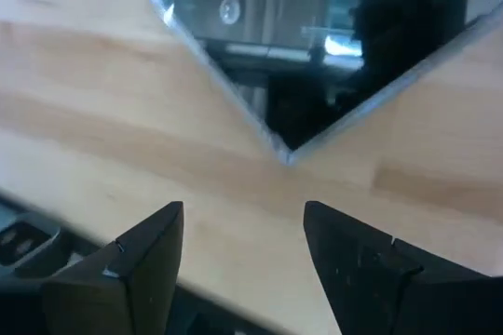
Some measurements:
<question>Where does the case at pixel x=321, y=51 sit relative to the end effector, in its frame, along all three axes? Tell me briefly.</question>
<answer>I'd say 3 centimeters to the right, 6 centimeters up and 3 centimeters forward.</answer>
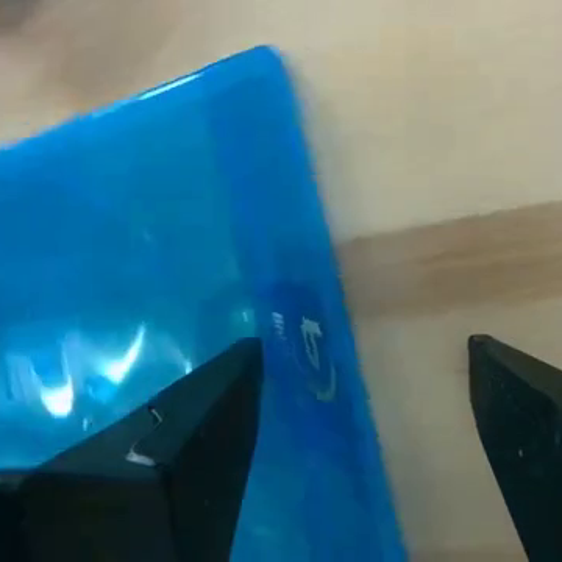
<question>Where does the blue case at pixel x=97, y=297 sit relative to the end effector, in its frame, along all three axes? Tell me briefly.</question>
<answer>I'd say 7 centimeters to the left, 0 centimeters up and 3 centimeters forward.</answer>
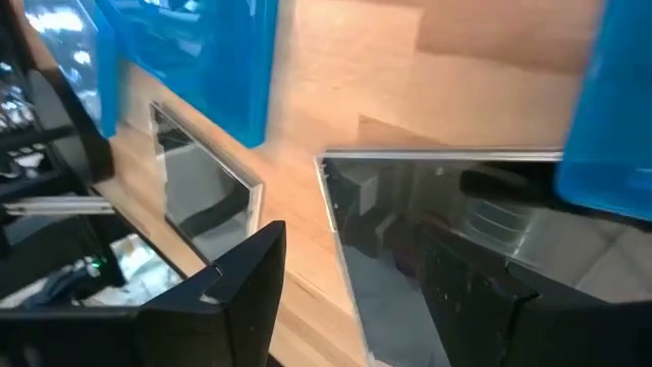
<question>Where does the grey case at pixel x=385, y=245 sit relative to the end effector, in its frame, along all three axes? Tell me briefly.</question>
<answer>I'd say 2 centimeters to the right, 3 centimeters down and 5 centimeters forward.</answer>
